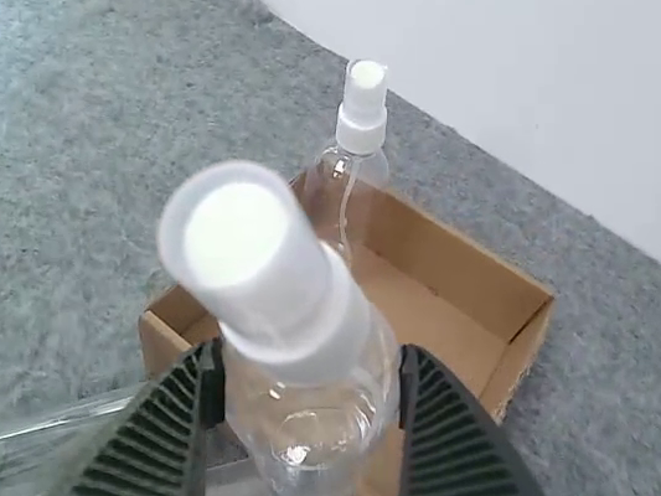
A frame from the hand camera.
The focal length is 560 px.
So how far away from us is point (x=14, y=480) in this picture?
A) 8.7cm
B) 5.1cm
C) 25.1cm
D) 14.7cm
C
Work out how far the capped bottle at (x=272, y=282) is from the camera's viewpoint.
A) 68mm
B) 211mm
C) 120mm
A
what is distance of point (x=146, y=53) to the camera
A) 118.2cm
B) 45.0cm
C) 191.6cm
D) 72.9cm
B
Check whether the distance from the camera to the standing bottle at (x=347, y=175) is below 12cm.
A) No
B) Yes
A
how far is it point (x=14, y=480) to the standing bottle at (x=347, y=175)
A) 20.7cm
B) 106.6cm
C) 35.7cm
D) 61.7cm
A
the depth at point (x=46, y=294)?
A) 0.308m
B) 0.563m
A
